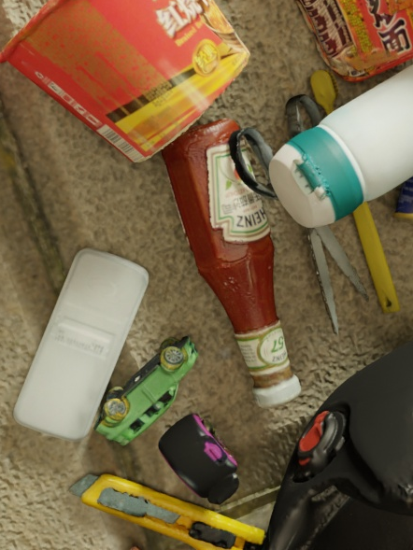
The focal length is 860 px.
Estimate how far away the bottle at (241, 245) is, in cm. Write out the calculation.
Opposite edges: (193, 128), (285, 404)
True size across the view ≈ 20.6 cm
Size in the image = √((285 - 193)² + (404 - 128)²) = 291 px
Depth = focal length · true size / size in the image = 860 · 20.6 / 291 = 60.9 cm
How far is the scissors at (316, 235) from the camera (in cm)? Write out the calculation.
Opposite edges: (229, 147), (339, 328)
True size across the view ≈ 15.2 cm
Size in the image = √((339 - 229)² + (328 - 147)²) = 212 px
Depth = focal length · true size / size in the image = 860 · 15.2 / 212 = 61.7 cm
